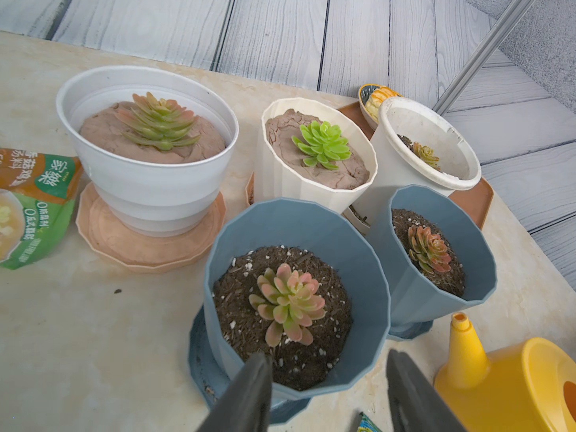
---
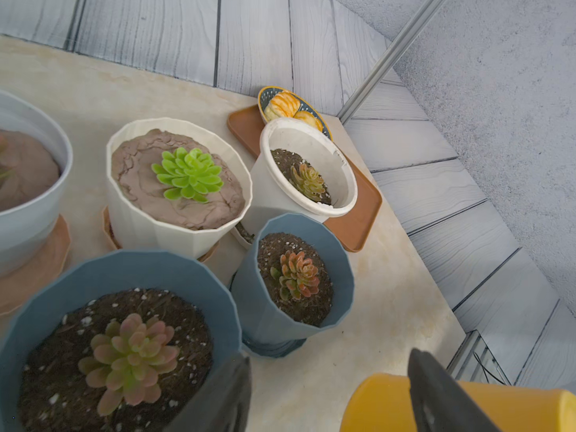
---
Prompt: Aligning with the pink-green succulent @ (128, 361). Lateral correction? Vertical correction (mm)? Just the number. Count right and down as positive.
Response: (-146, 98)

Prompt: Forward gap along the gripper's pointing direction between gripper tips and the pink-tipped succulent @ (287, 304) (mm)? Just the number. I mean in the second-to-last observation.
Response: 92

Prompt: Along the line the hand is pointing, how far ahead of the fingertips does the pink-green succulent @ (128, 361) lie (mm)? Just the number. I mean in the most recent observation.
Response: 67

